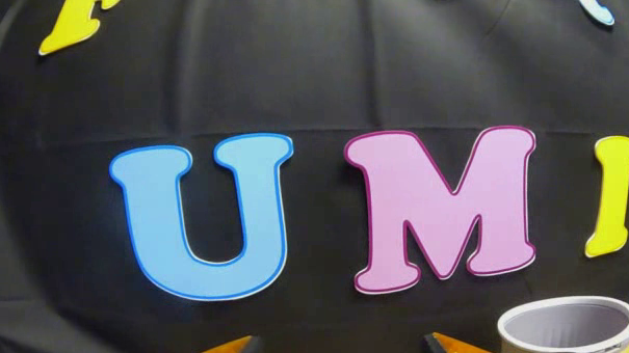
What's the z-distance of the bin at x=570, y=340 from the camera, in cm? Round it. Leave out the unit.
39

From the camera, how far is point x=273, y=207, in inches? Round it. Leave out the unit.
22

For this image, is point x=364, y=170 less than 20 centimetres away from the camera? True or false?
False.

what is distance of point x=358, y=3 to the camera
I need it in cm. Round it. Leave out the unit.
58

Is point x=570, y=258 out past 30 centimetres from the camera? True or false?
True.

